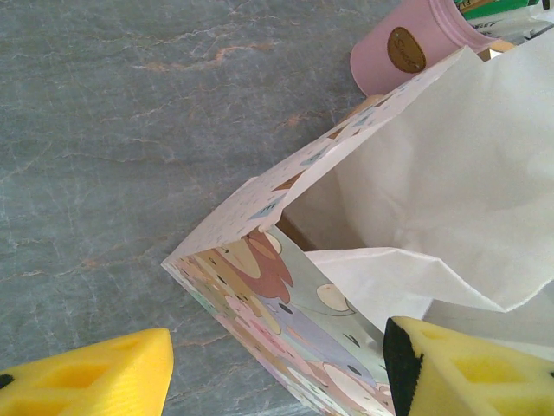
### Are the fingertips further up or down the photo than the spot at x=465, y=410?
up

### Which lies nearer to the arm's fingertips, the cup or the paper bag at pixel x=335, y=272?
the paper bag

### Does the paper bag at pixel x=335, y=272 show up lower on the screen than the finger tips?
no

